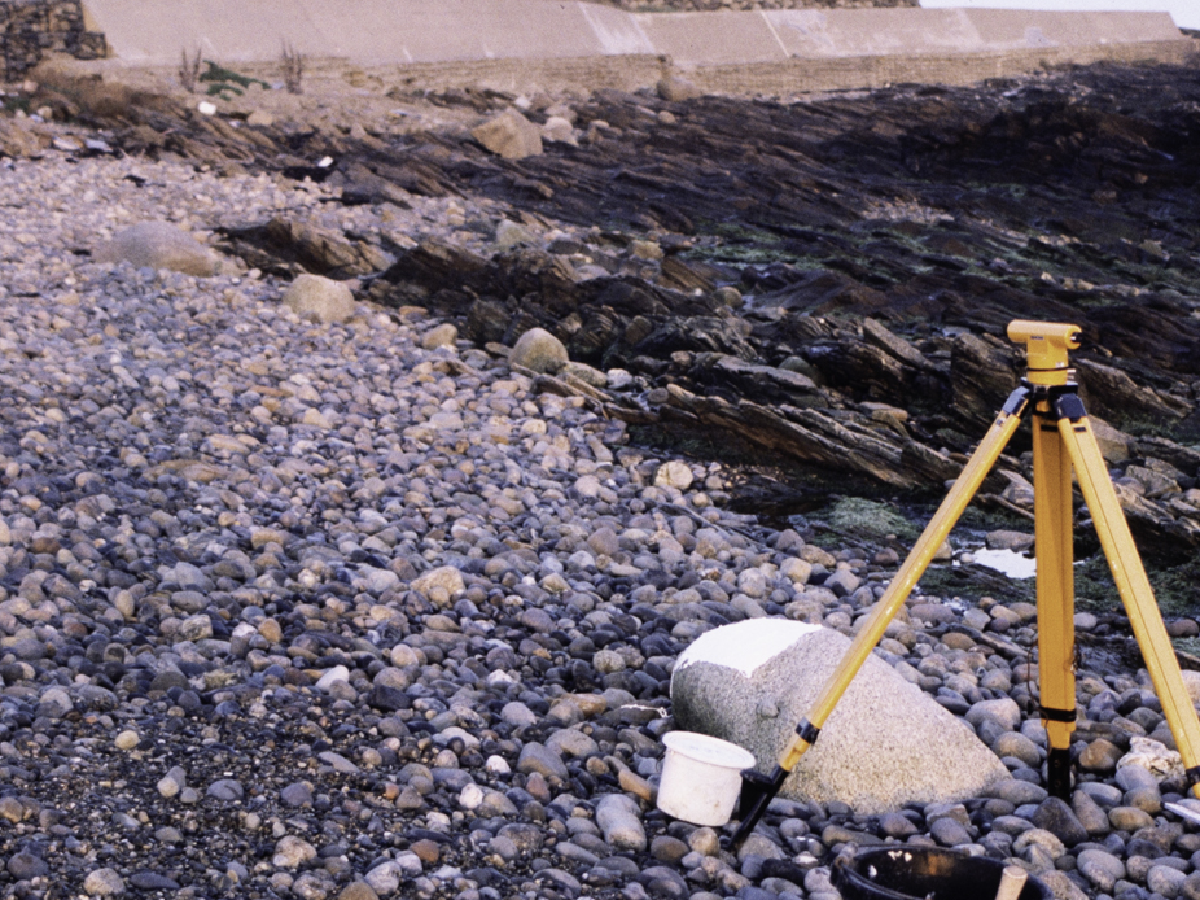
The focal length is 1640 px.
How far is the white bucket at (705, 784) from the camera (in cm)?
506.2
